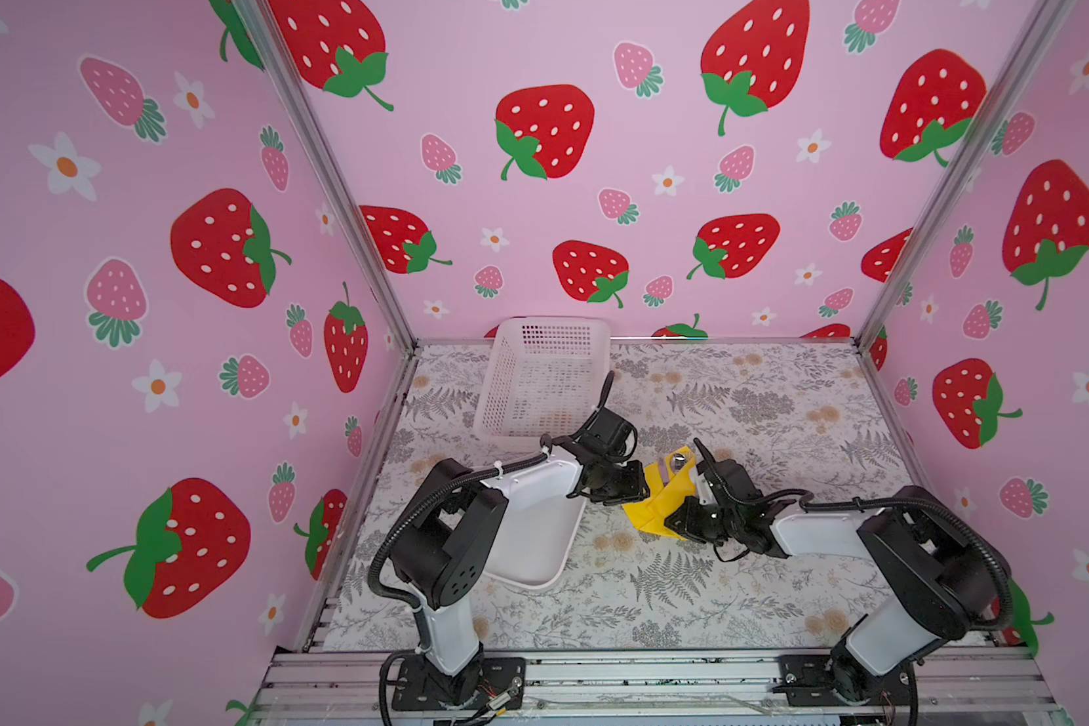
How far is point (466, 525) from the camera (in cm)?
49.1
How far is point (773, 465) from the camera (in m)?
1.014
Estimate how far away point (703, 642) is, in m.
0.796
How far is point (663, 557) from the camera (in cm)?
88.7
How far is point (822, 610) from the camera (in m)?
0.829
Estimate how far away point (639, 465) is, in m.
0.839
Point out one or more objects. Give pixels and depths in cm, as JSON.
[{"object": "white plastic tray", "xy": [535, 552], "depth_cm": 91.4}, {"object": "white perforated plastic basket", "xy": [543, 375], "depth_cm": 117.0}, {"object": "aluminium base rail frame", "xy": [722, 701], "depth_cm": 74.3}]
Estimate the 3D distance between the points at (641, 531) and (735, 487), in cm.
25.2
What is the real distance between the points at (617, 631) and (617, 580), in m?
0.083
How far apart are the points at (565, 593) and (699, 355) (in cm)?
65.9
